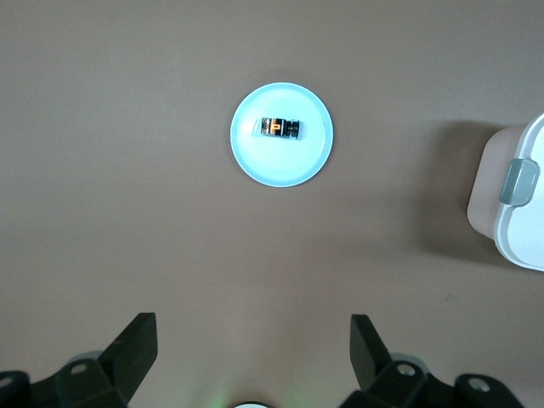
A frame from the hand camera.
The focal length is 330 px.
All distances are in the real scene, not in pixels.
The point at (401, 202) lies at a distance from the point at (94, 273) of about 63 cm.
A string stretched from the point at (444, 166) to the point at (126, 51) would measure 62 cm.
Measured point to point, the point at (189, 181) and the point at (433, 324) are 56 cm apart.
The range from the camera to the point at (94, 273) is 68 cm.
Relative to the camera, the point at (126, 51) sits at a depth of 60 cm.
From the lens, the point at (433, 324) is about 66 cm away.
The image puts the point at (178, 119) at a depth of 62 cm.
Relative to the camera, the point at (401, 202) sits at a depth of 62 cm.
